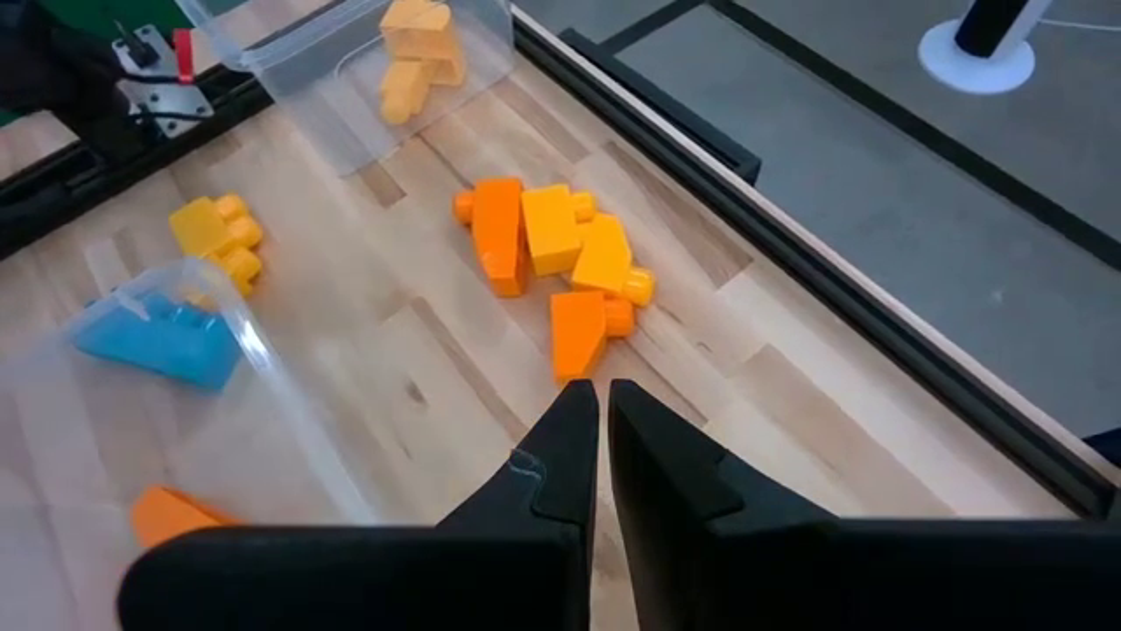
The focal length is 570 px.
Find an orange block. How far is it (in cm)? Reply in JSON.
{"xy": [592, 316], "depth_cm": 40.2}
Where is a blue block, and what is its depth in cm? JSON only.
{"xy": [181, 344], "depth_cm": 42.6}
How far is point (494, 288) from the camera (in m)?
0.44
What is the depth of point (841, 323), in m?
0.41
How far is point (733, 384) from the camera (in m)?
0.40
